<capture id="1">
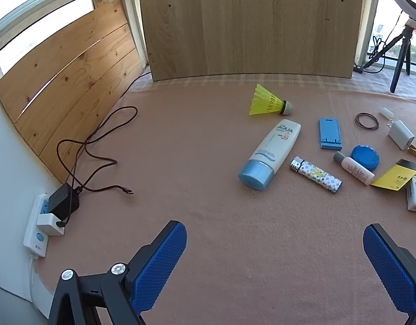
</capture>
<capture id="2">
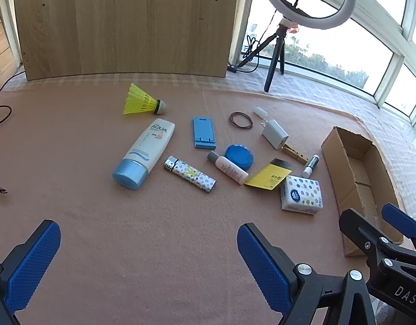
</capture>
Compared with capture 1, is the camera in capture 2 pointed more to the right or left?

right

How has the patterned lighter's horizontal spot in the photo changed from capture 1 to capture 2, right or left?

left

